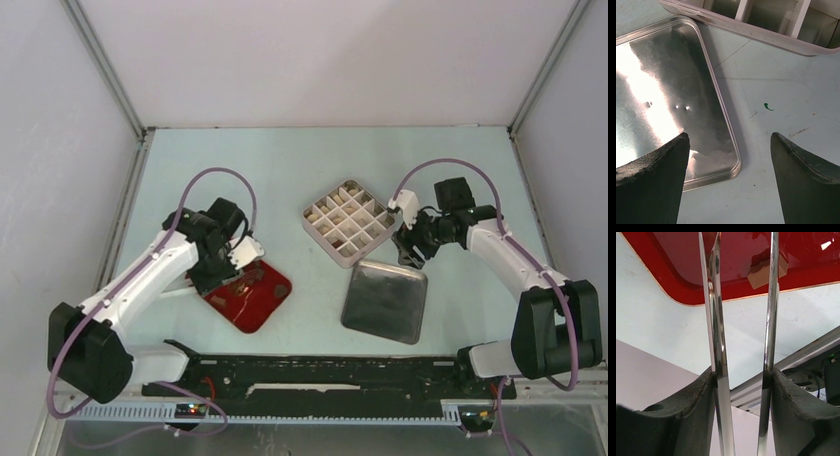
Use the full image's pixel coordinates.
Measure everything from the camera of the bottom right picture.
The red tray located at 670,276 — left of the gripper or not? yes
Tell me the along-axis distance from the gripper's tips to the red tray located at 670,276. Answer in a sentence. The remaining forward travel before the fingers are even with the red tray located at 670,276 is 12.1cm.
